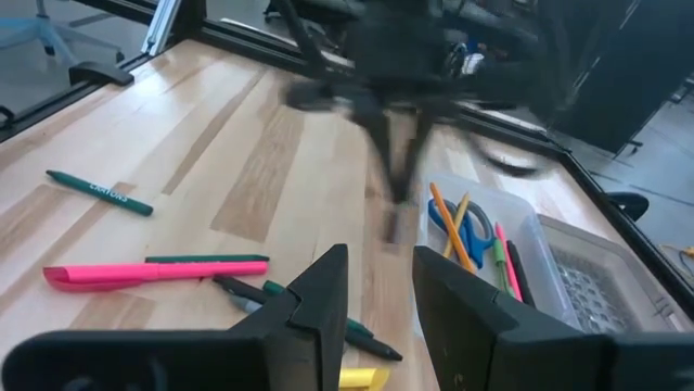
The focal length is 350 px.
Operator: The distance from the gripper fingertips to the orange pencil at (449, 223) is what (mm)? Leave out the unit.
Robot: 264
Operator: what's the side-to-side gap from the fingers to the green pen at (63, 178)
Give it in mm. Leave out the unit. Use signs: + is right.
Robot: -238
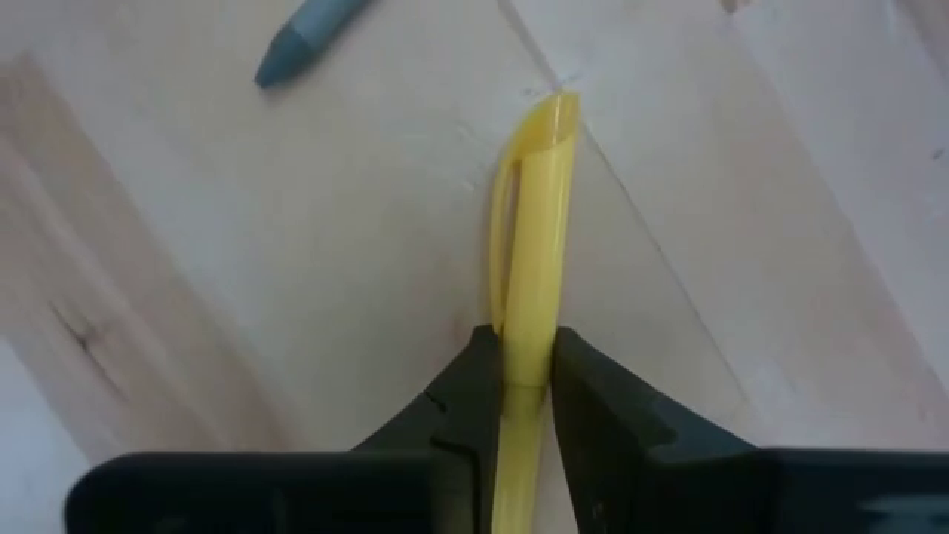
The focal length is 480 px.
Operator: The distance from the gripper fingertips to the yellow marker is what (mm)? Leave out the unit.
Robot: 23
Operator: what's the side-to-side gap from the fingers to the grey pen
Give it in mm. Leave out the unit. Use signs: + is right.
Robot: -42
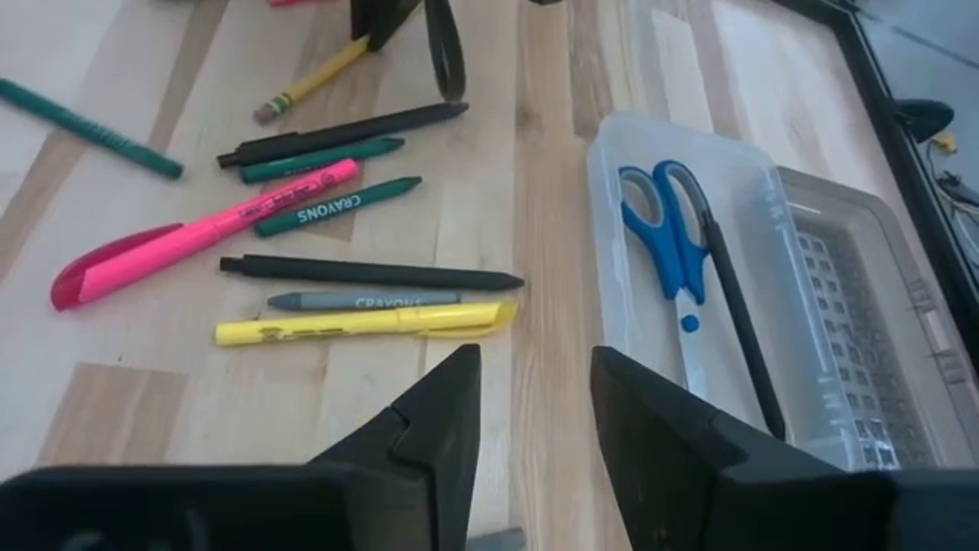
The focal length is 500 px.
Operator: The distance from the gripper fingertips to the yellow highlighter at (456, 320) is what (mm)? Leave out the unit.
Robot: 134
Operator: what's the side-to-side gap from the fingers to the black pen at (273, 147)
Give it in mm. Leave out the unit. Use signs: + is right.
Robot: -120
